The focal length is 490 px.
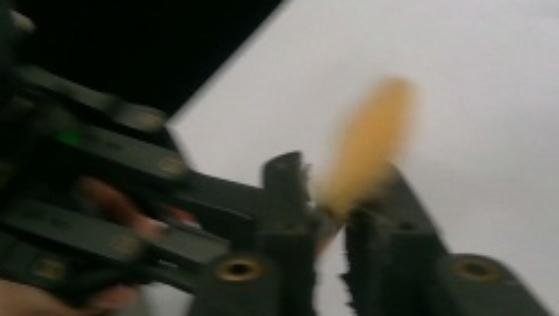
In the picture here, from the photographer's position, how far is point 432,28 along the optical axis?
12.61 inches

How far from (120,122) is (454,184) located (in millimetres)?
157

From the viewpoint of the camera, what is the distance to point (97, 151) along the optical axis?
16.2 centimetres

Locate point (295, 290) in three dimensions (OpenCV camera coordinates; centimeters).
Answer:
(0.3, 2.2, 8.0)

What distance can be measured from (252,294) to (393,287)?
2.5 cm

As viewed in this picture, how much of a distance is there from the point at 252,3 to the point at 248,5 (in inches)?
0.44

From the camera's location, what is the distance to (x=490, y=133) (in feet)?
0.79

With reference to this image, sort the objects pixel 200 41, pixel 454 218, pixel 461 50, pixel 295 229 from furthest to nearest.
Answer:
pixel 200 41, pixel 461 50, pixel 454 218, pixel 295 229

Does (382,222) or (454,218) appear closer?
(382,222)

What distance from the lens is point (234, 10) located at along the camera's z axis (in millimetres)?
1002

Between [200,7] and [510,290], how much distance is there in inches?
38.39

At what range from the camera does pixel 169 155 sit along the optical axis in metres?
0.16

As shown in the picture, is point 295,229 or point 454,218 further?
point 454,218

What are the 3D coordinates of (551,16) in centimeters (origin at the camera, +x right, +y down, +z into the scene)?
(14.4, -7.5, 25.9)

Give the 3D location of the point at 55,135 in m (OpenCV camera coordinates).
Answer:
(-0.077, -0.008, 0.167)

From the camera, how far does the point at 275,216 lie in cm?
8.5

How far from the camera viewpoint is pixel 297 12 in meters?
0.47

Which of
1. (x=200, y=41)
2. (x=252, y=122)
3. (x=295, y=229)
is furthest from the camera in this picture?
(x=200, y=41)

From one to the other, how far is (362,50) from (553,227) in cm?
20.3

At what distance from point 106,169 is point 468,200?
159mm

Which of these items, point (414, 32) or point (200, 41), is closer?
point (414, 32)

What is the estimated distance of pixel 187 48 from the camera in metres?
0.99

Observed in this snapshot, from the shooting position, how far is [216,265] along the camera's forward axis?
0.07m
